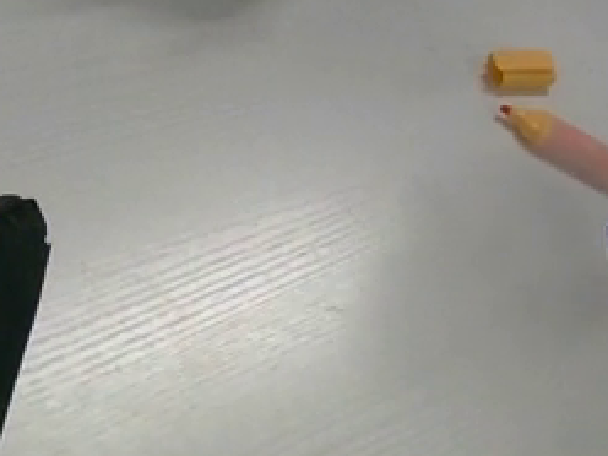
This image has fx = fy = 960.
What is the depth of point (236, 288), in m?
0.444
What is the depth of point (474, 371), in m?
0.462
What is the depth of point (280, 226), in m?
0.472
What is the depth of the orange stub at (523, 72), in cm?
59.5
